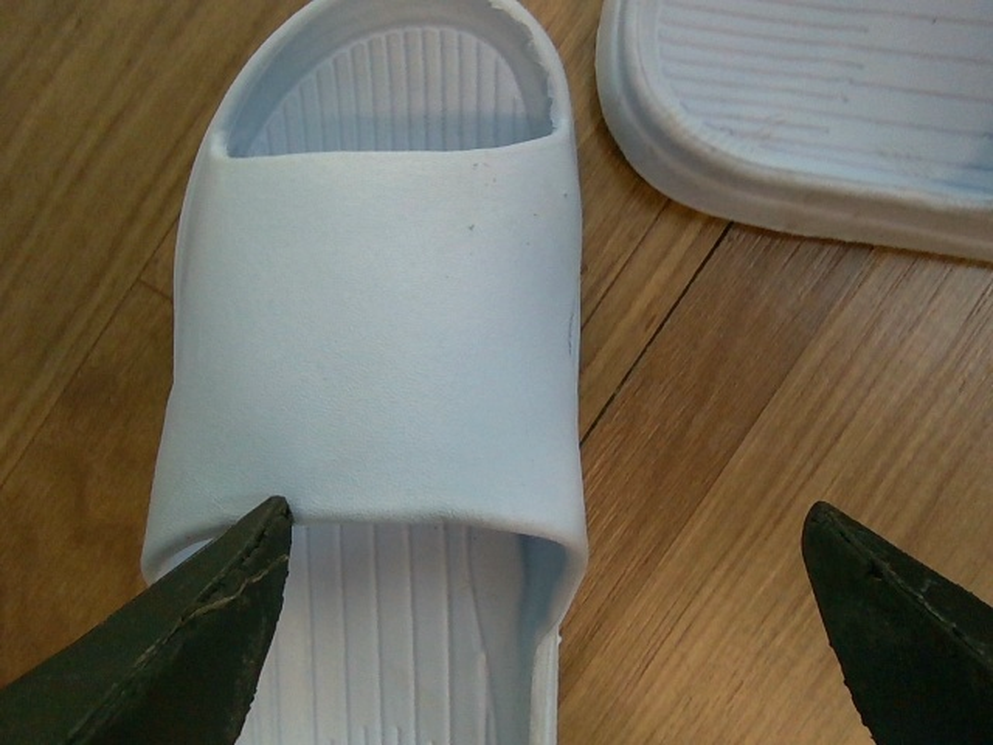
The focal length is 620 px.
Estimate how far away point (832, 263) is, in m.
0.165
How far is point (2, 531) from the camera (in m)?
0.162
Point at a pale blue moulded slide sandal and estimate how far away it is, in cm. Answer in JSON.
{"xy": [377, 252], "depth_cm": 12.2}
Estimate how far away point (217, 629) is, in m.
0.075
